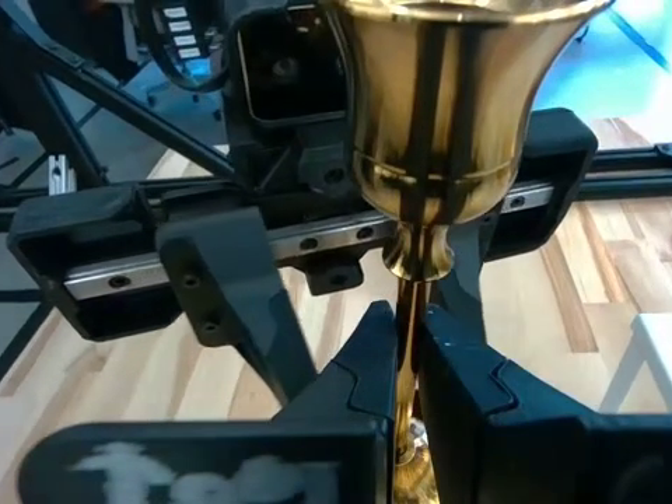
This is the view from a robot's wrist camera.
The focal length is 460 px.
What distance is the spot at (664, 198) from the camera at? (in cm) Digits only. 48.4
How far back from the lens is the spot at (395, 321)? (in cm) Digits only. 9.5
Say which is nearer to the lens: the spot at (510, 273) or the spot at (188, 255). spot at (188, 255)
Depth of the spot at (101, 177) from the viewer? (in cm) Digits only. 56.9
Estimate the distance that separates the spot at (101, 177) and the spot at (90, 133). (in cm) Digits only. 5.6
